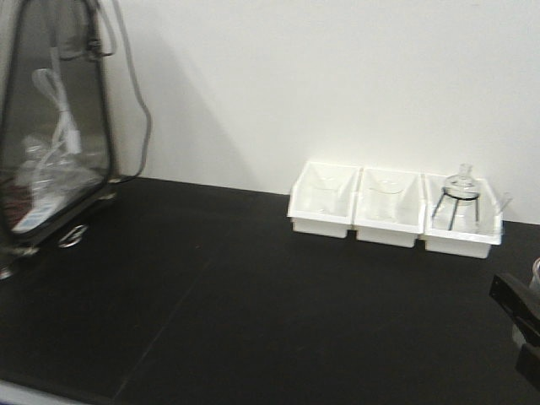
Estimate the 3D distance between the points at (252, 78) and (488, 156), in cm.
67.4
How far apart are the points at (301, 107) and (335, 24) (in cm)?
23.5
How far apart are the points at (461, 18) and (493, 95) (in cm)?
20.2
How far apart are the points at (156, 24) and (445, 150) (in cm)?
90.6
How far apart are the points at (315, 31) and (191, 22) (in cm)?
36.8
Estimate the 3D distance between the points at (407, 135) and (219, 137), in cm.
56.1
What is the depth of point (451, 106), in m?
1.071
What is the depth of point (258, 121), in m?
1.247
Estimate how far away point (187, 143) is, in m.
1.347
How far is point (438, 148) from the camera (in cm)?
112.5
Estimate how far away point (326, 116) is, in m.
1.170
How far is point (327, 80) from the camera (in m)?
1.136
